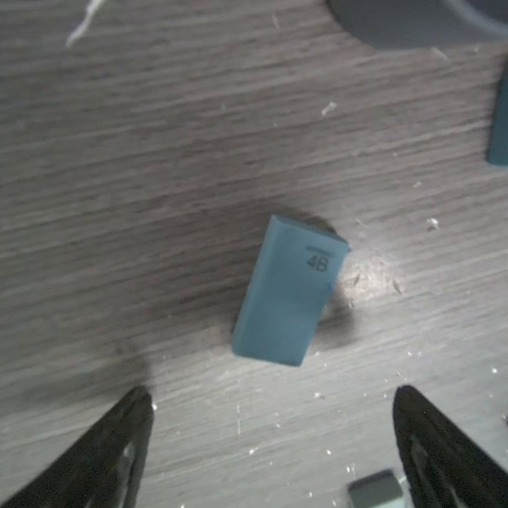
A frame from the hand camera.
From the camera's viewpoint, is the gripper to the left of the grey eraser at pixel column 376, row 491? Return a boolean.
true
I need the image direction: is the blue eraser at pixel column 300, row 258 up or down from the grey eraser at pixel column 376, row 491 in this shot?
up
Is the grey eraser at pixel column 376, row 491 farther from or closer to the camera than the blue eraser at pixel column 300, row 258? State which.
farther
